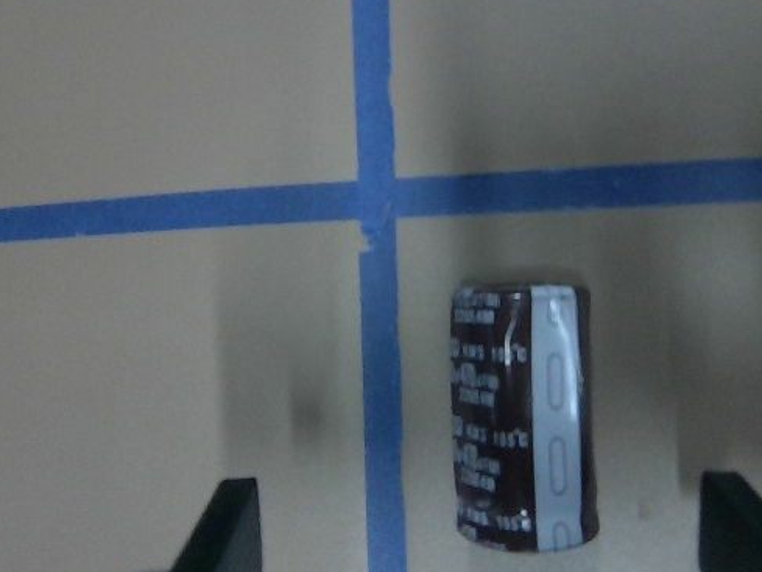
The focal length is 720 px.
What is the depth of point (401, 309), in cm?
17.7
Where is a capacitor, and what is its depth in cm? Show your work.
Pixel: (524, 416)
Endpoints: (517, 284), (527, 552)
Size in the image = sqrt((527 - 517)**2 + (552 - 284)**2) = 268 px
True size ~ 5.1 cm
Distance from the camera = focal length * true size / size in the image = 720 * 5.1 / 268 = 13.7 cm
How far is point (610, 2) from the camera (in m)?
0.169
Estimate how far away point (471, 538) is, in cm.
14.5
